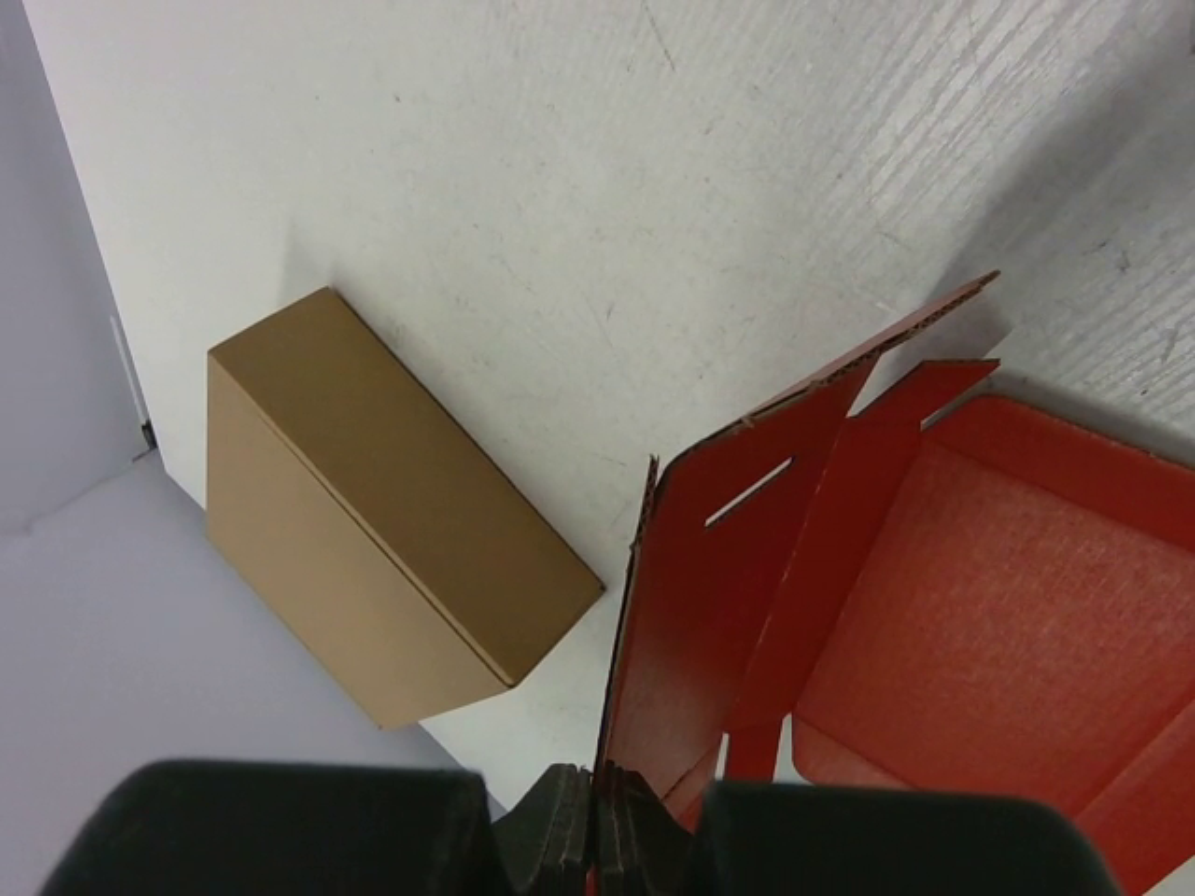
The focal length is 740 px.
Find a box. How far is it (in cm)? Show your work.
Location: (359, 508)
Opposite edges: (212, 349), (516, 683)
Size in pixels = sqrt((516 - 212)^2 + (683 - 349)^2) = 452 px
True size: about 17.8 cm
Depth = focal length * true size / size in pixels = 740 * 17.8 / 452 = 29.1 cm
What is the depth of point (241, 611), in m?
0.724
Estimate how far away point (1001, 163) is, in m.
0.136
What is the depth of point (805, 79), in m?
0.149
